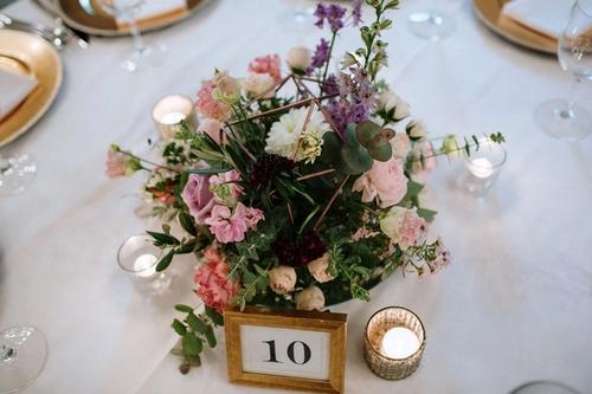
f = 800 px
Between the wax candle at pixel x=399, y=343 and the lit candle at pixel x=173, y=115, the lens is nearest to the wax candle.
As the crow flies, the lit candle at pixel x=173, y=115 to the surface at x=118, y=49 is 25.8cm.
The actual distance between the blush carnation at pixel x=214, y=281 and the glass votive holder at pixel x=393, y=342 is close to 20.8cm.
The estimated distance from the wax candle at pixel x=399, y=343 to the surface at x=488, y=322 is 11.9cm.
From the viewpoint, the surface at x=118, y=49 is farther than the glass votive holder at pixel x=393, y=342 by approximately 43.1cm.
